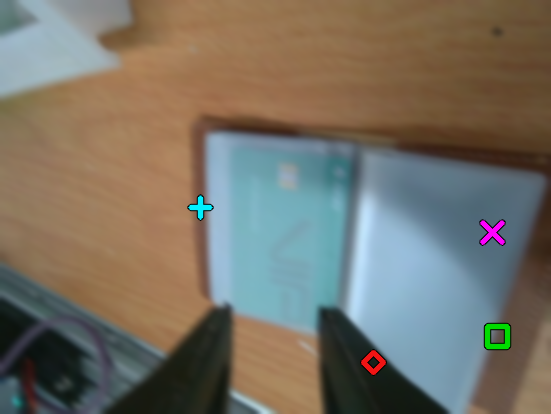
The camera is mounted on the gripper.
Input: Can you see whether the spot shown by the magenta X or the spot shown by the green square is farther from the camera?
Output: The spot shown by the green square
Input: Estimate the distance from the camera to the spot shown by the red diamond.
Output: Roughly 6.1 cm
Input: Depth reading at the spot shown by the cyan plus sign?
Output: Roughly 18.5 cm
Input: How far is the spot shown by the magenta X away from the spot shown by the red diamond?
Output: Roughly 7.0 cm
